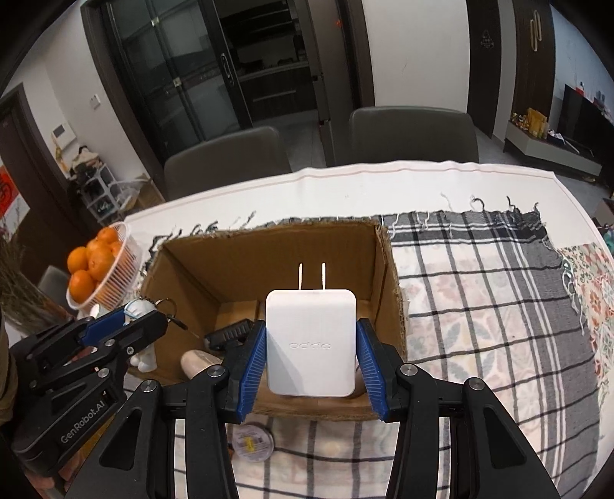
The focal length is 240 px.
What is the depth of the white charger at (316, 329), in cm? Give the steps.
Real span ≈ 4.4 cm
Edges: (267, 329), (356, 330)
Span in pixels = √((356 - 267)² + (330 - 329)²) = 89 px
Distance = focal length × real span / span in pixels = 240 × 4.4 / 89 = 11.9 cm
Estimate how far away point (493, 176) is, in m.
0.426
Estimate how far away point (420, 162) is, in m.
0.481
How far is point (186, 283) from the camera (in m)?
0.265
